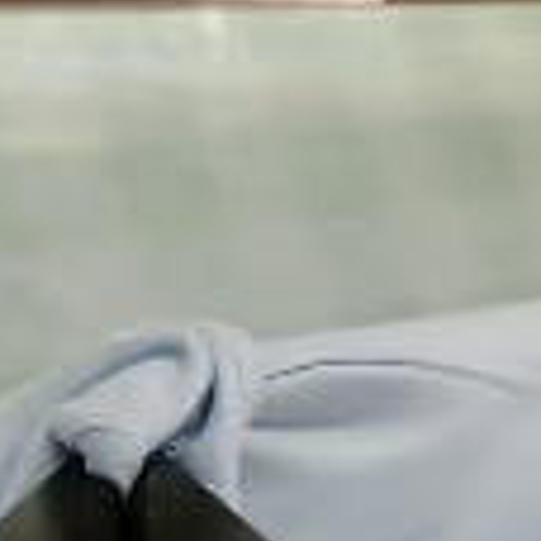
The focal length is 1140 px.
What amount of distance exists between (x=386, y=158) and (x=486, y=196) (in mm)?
51

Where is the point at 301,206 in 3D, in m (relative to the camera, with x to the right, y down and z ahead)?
(0.012, -0.025, 0.443)

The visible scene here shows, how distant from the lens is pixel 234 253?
42.1 cm

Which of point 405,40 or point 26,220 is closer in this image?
point 26,220

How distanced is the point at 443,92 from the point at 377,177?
0.199 ft

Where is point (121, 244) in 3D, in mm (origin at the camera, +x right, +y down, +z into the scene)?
(-52, -9, 397)

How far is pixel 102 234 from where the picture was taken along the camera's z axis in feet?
1.295

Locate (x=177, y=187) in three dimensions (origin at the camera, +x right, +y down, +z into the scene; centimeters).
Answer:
(-3.4, -3.0, 41.7)

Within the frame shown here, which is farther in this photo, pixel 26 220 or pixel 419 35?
pixel 419 35

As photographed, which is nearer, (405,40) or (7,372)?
(7,372)

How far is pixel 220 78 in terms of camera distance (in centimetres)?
44.4

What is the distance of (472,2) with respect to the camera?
53.0 centimetres

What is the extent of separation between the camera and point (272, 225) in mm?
433

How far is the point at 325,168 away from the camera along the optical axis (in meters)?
0.455

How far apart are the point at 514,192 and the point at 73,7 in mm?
207

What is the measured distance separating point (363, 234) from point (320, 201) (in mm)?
22

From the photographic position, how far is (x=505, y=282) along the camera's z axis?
485 millimetres

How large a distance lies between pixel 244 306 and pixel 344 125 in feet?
0.316

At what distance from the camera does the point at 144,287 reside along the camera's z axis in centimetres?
39.7

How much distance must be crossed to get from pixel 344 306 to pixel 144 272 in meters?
0.083

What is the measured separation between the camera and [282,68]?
46.1 cm
